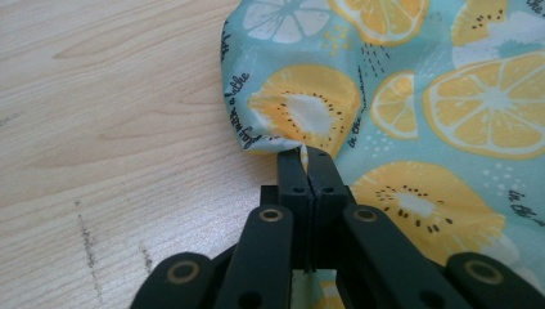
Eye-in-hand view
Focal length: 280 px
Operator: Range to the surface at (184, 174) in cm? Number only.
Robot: 13
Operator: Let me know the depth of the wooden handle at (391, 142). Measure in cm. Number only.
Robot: not in the image
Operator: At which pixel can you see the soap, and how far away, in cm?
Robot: not in frame
